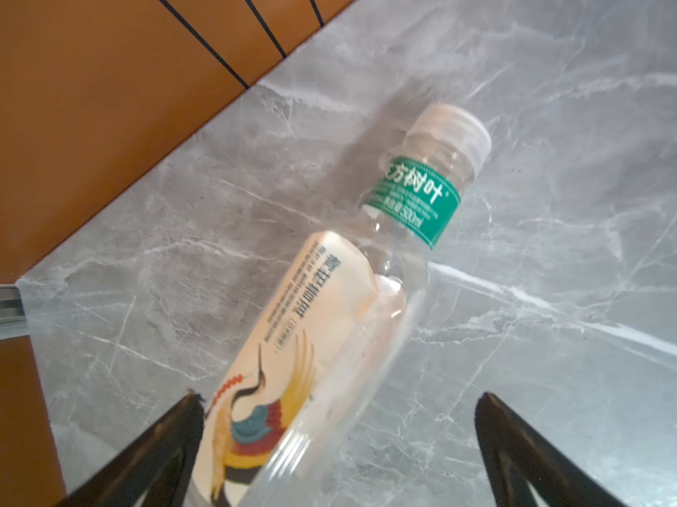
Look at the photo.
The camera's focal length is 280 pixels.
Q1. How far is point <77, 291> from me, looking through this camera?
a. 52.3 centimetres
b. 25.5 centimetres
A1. b

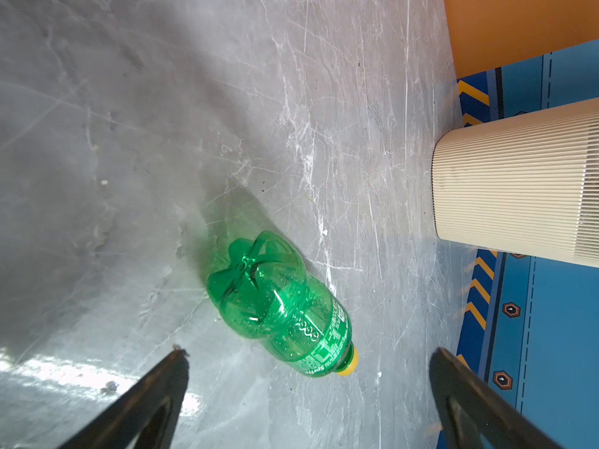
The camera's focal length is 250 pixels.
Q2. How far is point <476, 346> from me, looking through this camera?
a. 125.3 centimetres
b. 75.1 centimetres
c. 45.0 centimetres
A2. b

